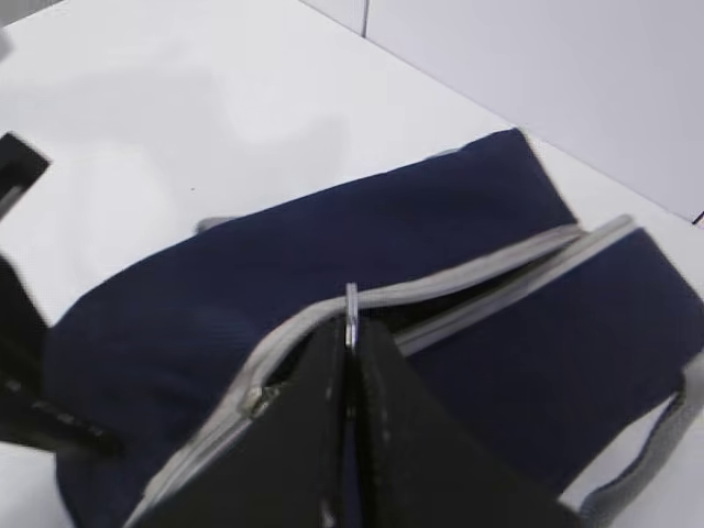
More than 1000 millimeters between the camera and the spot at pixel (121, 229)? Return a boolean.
False
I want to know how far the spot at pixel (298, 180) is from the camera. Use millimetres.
504
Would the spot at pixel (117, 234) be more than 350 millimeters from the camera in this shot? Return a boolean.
True
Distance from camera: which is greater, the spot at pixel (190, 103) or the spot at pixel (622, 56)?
spot at pixel (190, 103)
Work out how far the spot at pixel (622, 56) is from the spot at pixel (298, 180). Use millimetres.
301
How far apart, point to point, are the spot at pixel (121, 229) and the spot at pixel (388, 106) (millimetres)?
291
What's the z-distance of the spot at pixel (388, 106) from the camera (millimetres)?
571
